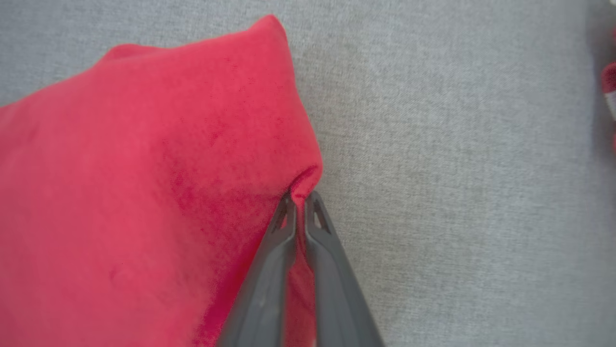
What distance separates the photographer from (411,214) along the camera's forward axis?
5.02 inches

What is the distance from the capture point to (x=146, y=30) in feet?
0.412

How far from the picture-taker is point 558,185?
0.130 m

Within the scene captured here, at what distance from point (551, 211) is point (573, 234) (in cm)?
2.1

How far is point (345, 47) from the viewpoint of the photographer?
128 millimetres

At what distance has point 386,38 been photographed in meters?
0.129

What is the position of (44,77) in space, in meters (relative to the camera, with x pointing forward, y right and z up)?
(0.124, -0.147, 0.064)

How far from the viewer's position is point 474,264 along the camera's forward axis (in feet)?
0.423

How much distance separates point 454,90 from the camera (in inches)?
5.06

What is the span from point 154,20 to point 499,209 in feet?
0.711

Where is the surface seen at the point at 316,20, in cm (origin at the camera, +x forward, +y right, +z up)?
(12.8, 0.4, 9.4)

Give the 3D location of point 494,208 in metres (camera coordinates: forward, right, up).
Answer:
(0.129, 0.102, -0.009)

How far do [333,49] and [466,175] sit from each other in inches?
3.90

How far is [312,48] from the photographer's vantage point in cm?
12.7

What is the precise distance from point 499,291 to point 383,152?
4.05 inches

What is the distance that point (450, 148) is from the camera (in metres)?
0.128

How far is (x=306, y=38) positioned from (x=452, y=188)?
0.113 m

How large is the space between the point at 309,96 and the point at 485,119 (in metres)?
0.098
